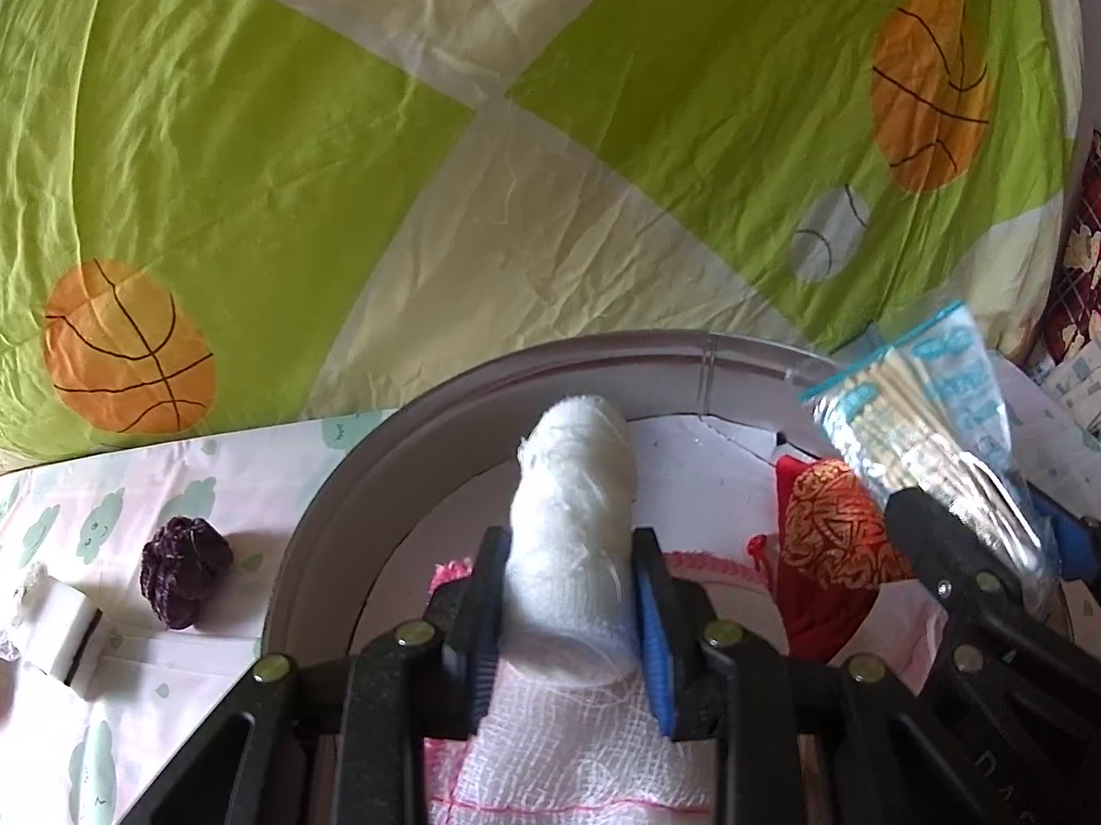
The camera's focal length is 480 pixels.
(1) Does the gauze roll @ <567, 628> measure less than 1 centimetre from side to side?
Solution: No.
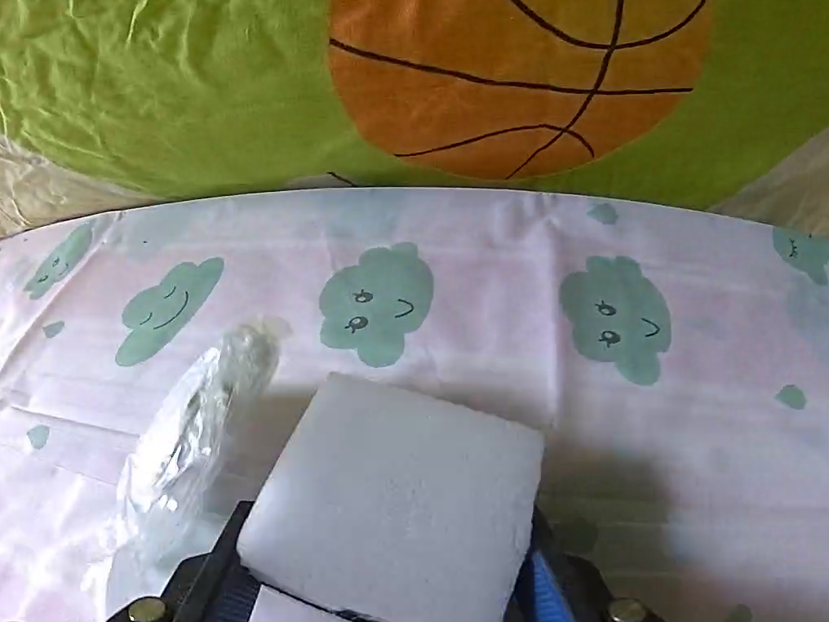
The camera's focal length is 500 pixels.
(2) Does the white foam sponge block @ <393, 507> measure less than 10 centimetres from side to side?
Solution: Yes.
